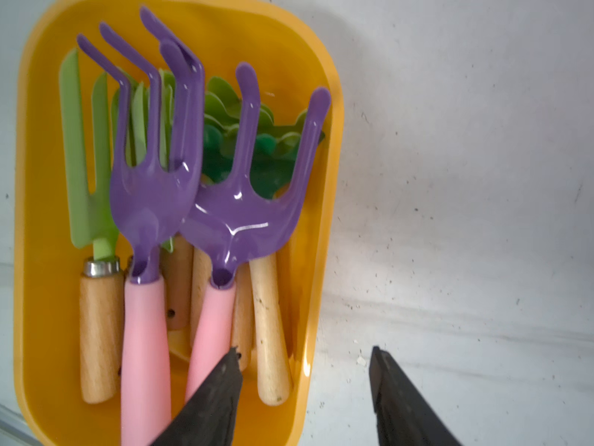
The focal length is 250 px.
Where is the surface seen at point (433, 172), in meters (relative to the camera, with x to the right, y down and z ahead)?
(0.102, -0.035, 0.181)

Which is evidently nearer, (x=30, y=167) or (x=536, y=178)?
(x=30, y=167)

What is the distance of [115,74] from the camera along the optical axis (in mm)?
133

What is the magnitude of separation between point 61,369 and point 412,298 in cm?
24.0

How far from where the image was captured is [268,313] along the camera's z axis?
0.15 m

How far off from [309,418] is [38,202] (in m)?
0.23

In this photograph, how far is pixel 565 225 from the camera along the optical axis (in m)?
0.18

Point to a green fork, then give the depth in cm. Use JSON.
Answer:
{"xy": [83, 173], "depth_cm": 13.7}

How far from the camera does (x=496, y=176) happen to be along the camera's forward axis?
7.01 inches

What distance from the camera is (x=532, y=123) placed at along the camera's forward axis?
0.17m

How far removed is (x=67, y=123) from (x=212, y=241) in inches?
3.52

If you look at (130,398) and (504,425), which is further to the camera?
(504,425)

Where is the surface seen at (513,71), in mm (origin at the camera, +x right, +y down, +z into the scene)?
(156, -101, 172)

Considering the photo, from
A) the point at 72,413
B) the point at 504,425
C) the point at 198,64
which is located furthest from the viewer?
the point at 504,425

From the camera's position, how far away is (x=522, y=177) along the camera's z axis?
0.580 feet

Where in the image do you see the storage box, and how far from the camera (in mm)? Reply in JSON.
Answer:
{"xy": [33, 154], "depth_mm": 135}

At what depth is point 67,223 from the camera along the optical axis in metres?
0.15

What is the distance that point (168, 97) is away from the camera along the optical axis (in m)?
0.13

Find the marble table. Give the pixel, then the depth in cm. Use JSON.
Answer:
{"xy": [500, 232], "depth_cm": 18.1}

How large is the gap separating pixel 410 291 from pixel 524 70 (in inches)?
6.69
